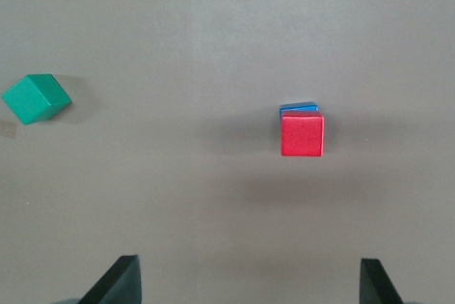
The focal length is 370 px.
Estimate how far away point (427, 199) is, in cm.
55.3
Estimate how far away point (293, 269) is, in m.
0.578
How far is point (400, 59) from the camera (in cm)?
51.5
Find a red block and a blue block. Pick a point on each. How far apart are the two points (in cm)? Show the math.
Red block: pixel (302, 128), depth ≈ 43.8 cm
Blue block: pixel (308, 106), depth ≈ 48.2 cm
Offset in the image plane ≈ 3.1 cm
Depth offset = 48.2 - 43.8 = 4.4 cm
Total distance = √(offset in the image plane² + depth offset²) = √(3.1² + 4.4²) = 5.4 cm
